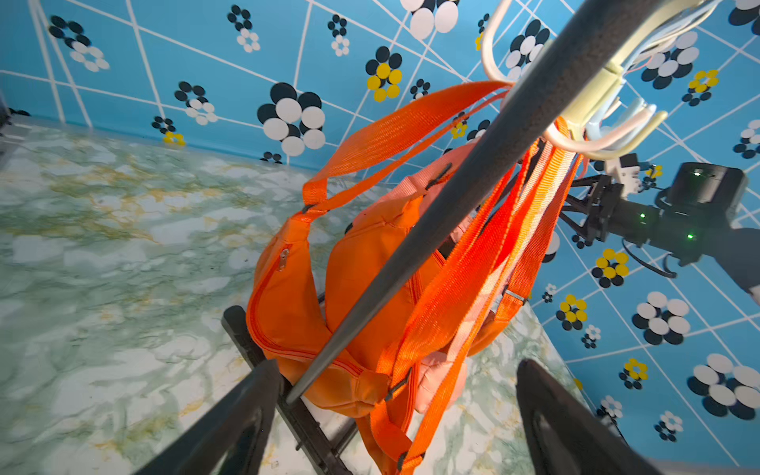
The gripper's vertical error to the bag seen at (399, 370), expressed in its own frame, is 11.6 cm down.
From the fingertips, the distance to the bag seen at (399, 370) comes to 14.4 cm.
